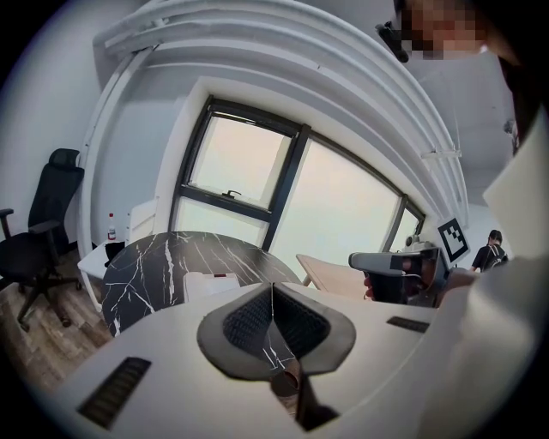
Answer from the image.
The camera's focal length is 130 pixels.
please estimate depth for the telephone at x=204, y=284
A: 0.185 metres
B: 0.301 metres
B
please estimate depth for point x=316, y=124
A: 0.947 metres
B: 0.442 metres
C: 2.031 metres
D: 4.357 metres
A
please estimate depth for point x=256, y=103
A: 0.880 metres
B: 0.406 metres
A
please estimate depth for point x=199, y=221
A: 3.663 metres
B: 1.122 metres
C: 2.028 metres
B
